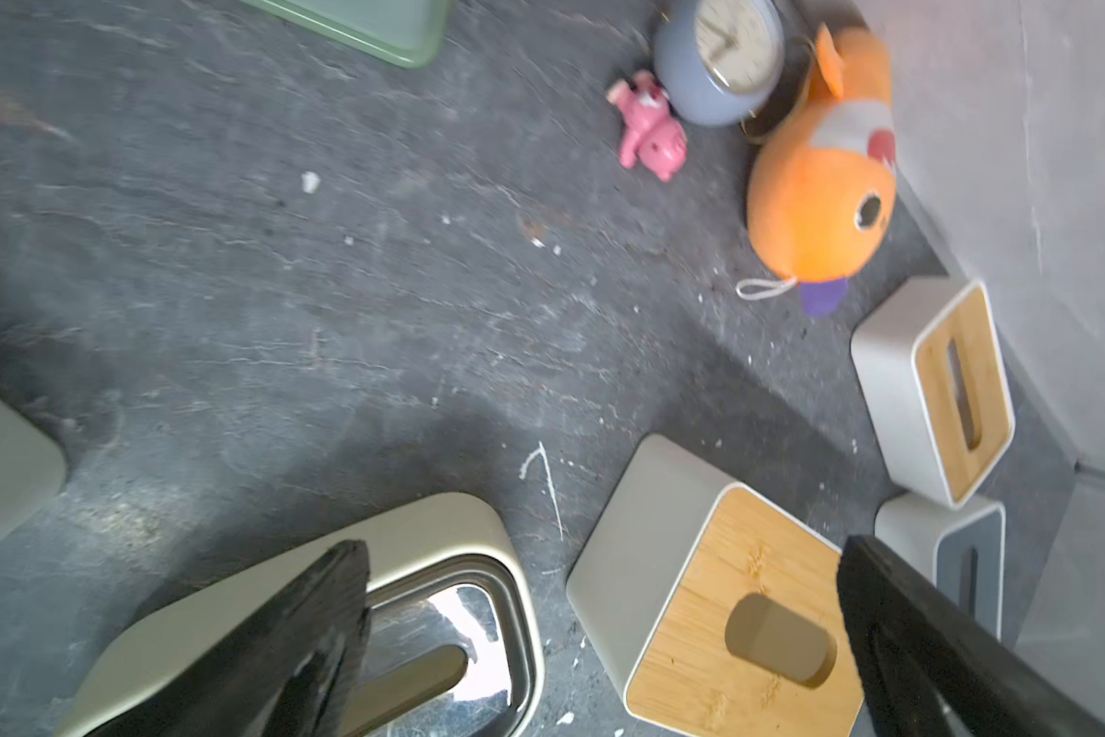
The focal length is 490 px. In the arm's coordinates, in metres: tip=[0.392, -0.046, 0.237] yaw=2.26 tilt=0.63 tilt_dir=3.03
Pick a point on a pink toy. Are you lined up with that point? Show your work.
Pink toy: at (655, 137)
Spot straight below the gripper: (435, 372)
Error right in the image ≈ 0.135 m
Error up in the image ≈ 0.139 m
Image right, in the arm's axes = (cos(yaw), sin(yaw)) = (cos(2.26), sin(2.26)) = (-0.636, 0.772)
Image up, in the arm's axes = (-sin(yaw), cos(yaw)) = (-0.772, -0.636)
Move = error right × image right + error up × image up = 0.135 × (-0.636, 0.772) + 0.139 × (-0.772, -0.636) = (-0.193, 0.016) m
New position = tip + move = (0.392, -0.046) + (-0.193, 0.016) = (0.199, -0.030) m
Length of the move = √((-0.193)² + 0.016²) = 0.194 m
Lined up (within 0.02 m)? 0.194 ≥ 0.02, so no
